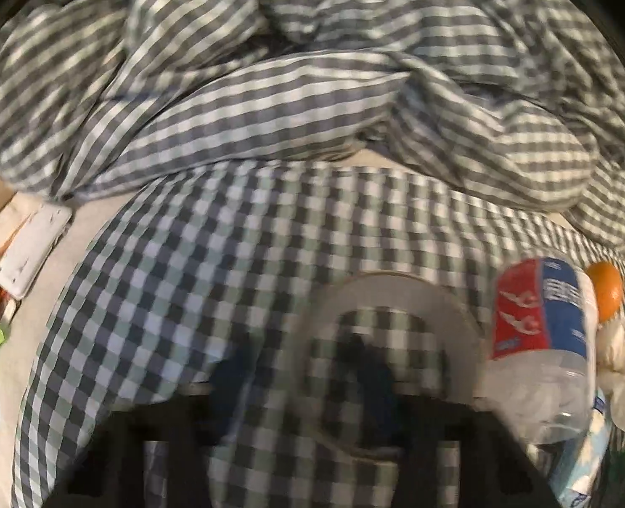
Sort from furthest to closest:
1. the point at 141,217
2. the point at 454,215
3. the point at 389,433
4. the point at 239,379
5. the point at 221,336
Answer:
the point at 454,215, the point at 141,217, the point at 221,336, the point at 239,379, the point at 389,433

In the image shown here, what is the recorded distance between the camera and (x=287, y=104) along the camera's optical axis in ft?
0.49

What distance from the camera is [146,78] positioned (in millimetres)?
126

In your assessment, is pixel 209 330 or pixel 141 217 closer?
pixel 209 330

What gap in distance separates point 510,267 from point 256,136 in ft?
0.57

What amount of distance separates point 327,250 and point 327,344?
55 mm

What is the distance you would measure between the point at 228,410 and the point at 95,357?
9.3 cm

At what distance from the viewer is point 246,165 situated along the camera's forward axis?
17.7 centimetres

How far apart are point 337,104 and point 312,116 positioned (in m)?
0.02

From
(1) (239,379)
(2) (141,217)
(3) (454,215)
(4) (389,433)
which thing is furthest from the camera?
(3) (454,215)

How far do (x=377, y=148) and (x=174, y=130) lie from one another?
0.18m

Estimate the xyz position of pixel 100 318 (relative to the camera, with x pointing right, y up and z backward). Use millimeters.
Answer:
(-121, -34, -108)

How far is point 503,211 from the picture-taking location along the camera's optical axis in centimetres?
17.5

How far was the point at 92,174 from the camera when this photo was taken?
155 mm

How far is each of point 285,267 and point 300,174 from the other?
7.0 centimetres

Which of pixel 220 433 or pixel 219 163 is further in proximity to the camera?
pixel 219 163

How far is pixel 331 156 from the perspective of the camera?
0.19 m

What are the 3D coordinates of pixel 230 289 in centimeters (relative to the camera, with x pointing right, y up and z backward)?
(-4.4, -1.9, -13.5)

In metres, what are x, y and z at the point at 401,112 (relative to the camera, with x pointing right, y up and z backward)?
(0.071, 0.113, -0.176)

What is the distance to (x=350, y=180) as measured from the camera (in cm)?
17.0

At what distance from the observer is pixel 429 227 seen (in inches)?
6.50

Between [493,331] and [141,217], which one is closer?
[493,331]

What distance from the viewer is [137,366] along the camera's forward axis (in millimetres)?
101
